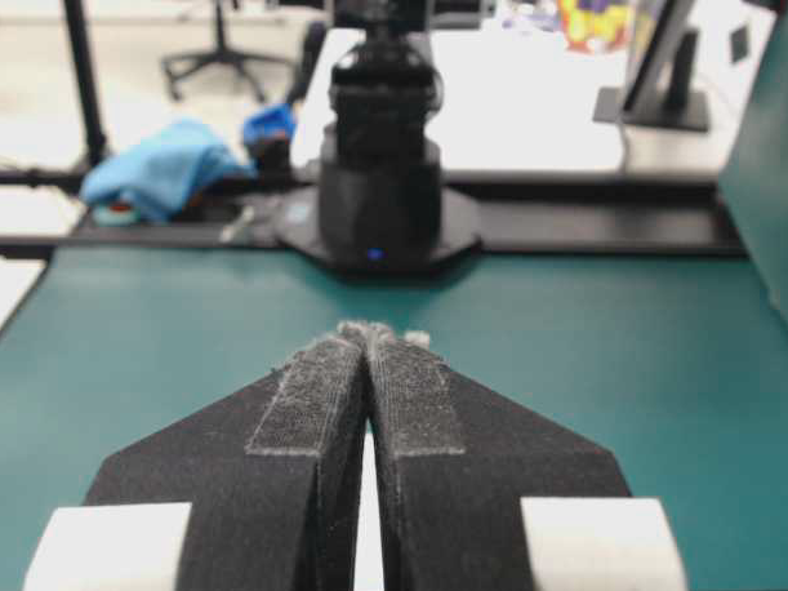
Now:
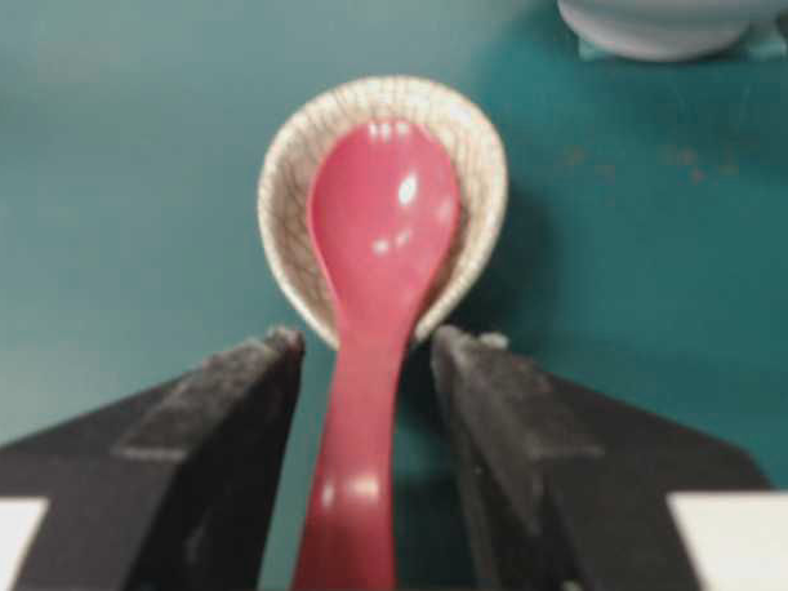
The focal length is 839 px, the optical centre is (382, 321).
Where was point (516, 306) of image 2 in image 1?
out of view
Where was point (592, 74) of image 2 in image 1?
out of view
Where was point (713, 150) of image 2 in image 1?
out of view
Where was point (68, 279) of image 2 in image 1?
out of view
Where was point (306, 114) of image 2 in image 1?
out of view
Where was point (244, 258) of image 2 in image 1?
out of view
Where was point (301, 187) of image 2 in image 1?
out of view
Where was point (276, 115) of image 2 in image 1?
out of view
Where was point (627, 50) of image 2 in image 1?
out of view
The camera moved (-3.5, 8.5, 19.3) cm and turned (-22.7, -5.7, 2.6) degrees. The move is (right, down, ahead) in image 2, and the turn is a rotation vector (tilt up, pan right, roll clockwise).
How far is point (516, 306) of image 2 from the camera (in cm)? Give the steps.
Same point in image 1: out of view, so can't triangulate
Depth ≈ 22.1 cm
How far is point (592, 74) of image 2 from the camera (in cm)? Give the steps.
Same point in image 1: out of view, so can't triangulate
Depth ≈ 27.2 cm
